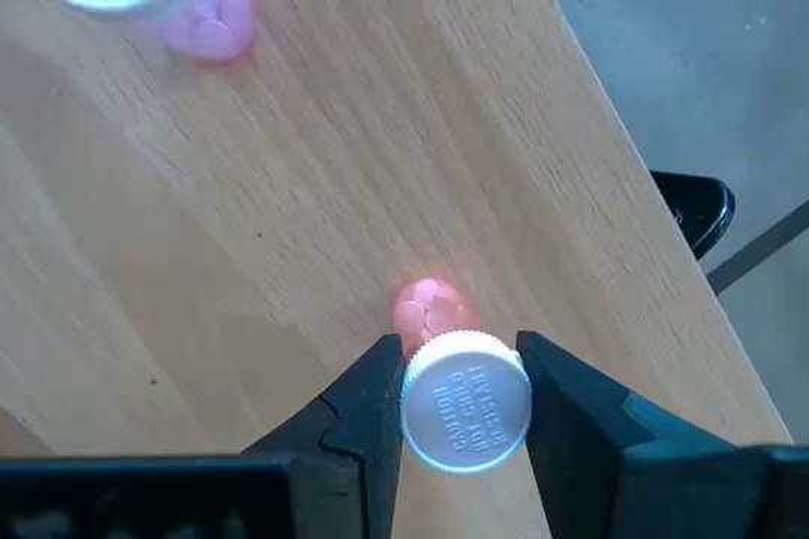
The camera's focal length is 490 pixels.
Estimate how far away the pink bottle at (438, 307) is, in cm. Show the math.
Physical size ≈ 2.3 cm
Edges: (394, 328), (462, 297)
Size in pixels = √((462 - 394)² + (328 - 297)²) = 75 px
Distance = focal length × physical size / size in pixels = 490 × 2.3 / 75 = 15.0 cm
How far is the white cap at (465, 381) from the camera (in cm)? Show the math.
Physical size ≈ 2.7 cm
Edges: (465, 331), (465, 473)
Size in pixels = 473 - 331 = 142 px
Distance = focal length × physical size / size in pixels = 490 × 2.7 / 142 = 9.3 cm
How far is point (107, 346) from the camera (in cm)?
13.9
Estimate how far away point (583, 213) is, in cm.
15.0
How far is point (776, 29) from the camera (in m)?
1.166
